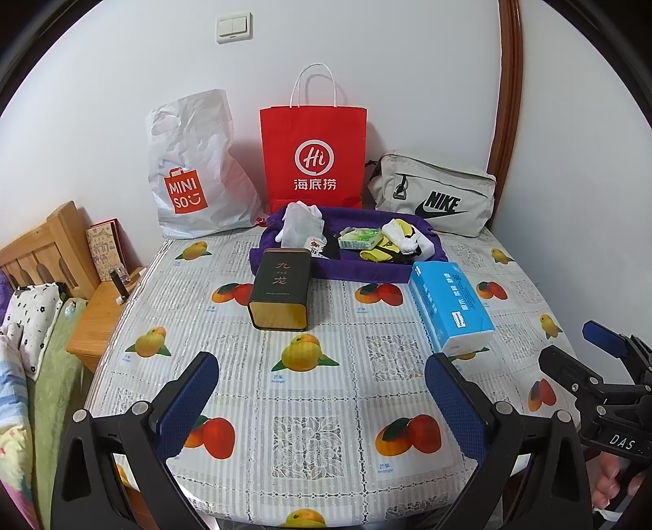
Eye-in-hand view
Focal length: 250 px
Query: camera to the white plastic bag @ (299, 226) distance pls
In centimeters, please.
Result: 47.8
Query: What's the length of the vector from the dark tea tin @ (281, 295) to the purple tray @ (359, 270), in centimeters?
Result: 15.9
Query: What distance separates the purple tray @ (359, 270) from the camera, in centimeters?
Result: 42.9
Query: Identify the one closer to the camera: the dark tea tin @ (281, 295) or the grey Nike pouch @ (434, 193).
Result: dark tea tin
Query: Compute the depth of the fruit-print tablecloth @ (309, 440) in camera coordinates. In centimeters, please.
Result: 24.5
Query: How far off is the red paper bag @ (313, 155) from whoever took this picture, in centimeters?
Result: 49.6
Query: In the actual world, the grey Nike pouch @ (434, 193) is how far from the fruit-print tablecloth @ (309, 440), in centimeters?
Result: 56.9
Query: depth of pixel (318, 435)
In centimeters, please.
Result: 24.9
